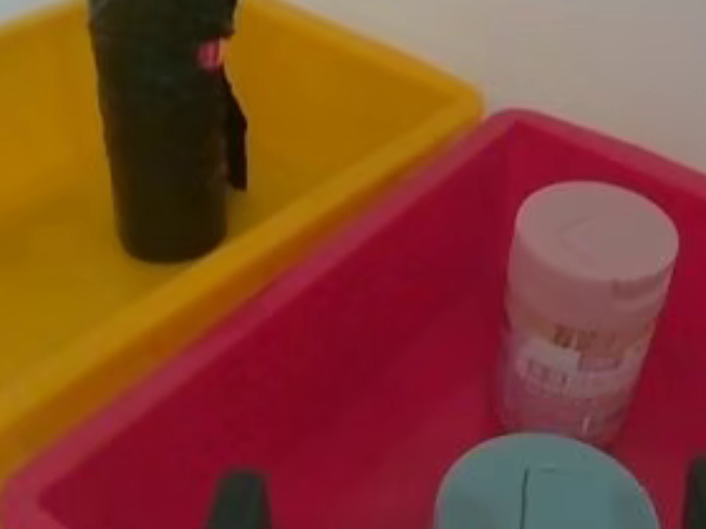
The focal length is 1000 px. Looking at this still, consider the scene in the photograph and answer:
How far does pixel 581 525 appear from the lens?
0.694 feet

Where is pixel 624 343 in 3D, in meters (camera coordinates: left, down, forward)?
(-0.083, 0.024, 0.296)

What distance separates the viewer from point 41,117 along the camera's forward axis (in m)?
0.433

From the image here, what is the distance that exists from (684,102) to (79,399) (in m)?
0.300

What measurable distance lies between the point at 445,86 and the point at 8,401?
0.683 ft

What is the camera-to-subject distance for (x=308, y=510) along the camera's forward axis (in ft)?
1.030

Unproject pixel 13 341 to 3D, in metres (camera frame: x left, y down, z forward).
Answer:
(0.123, 0.028, 0.373)

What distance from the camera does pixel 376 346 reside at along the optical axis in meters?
0.348

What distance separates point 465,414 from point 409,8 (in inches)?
9.47

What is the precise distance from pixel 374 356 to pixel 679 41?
0.660 ft

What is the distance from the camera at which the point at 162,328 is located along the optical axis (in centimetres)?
28.0

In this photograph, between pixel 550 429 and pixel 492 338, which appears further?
pixel 492 338

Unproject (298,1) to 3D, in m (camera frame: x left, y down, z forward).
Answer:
(0.029, -0.144, 0.548)

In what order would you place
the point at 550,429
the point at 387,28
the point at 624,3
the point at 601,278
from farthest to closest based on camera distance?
the point at 387,28, the point at 624,3, the point at 550,429, the point at 601,278

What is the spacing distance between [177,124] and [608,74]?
0.206 meters

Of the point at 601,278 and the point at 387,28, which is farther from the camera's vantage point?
the point at 387,28

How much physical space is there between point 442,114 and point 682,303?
114 mm

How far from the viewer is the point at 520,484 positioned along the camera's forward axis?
0.720 ft

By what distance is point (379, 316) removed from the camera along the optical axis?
0.341m

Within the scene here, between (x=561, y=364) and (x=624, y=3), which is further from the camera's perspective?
(x=624, y=3)

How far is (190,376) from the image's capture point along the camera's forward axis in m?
0.264

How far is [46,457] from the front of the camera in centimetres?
24.1

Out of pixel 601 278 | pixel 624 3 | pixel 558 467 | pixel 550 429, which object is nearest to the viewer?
pixel 558 467
